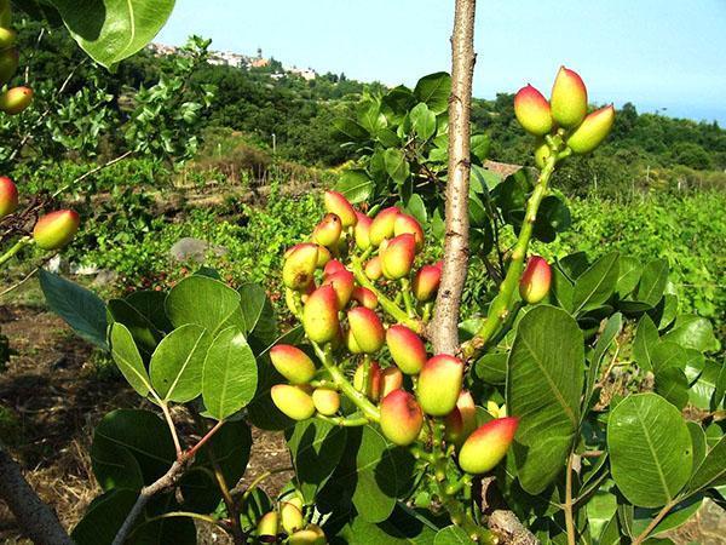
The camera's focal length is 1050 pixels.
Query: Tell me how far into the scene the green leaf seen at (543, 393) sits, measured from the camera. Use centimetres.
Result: 38.9 centimetres
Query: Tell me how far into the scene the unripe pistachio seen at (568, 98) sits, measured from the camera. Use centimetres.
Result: 41.4 centimetres
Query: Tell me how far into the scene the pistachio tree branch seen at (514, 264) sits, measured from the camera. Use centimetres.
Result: 40.8 centimetres
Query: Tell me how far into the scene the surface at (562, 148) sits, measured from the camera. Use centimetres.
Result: 42.5 centimetres
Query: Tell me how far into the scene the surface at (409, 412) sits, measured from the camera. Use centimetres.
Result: 36.7 centimetres
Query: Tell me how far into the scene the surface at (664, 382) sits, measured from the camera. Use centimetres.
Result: 51.1 centimetres
